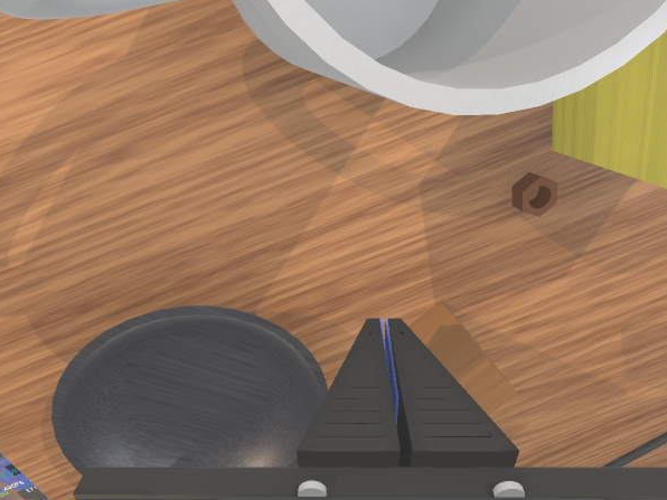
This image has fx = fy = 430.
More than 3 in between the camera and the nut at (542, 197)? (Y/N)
Y.
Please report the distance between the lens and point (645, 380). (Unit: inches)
Its depth is about 8.4 in.
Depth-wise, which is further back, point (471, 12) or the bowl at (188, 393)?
Probably the bowl at (188, 393).
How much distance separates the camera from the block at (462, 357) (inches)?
About 5.7 in from the camera.
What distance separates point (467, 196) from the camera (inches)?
Somewhere near 6.0 in.
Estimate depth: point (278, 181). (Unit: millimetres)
Looks like 136 mm.
